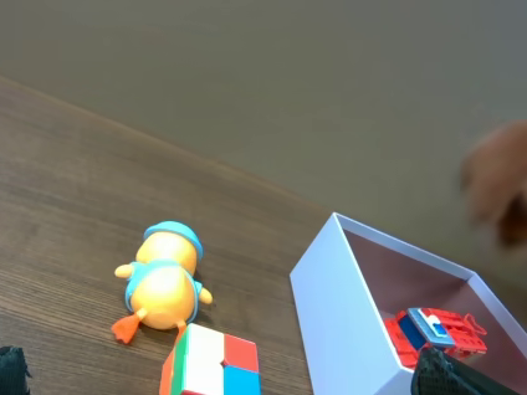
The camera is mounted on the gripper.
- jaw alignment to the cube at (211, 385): Left 0.5 cm / down 11.2 cm
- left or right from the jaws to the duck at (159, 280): Left
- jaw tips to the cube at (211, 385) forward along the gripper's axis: 9.6 cm
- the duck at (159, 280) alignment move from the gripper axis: Left 4.5 cm / down 9.3 cm
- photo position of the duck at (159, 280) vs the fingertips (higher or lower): Higher
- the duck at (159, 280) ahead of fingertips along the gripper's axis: 17.5 cm
